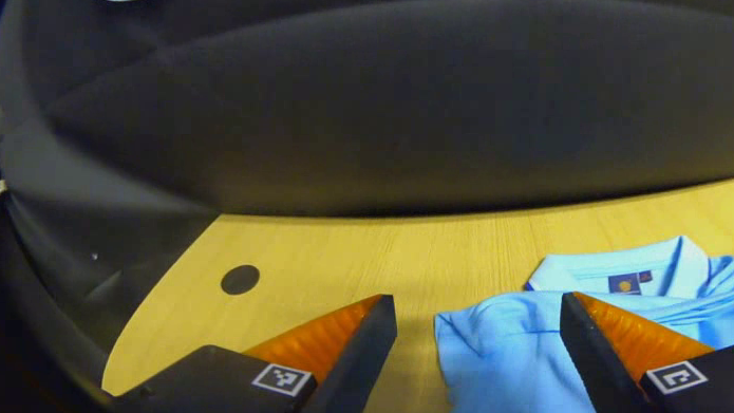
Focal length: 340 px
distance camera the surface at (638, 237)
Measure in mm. It's about 253mm away.
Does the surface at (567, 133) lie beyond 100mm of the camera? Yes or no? Yes
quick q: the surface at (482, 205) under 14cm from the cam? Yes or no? No
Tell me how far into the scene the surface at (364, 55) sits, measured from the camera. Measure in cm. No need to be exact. It's 23cm away.
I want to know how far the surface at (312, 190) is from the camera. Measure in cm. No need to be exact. The surface at (312, 190) sits about 39cm away.
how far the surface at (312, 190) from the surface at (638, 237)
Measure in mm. ~357mm
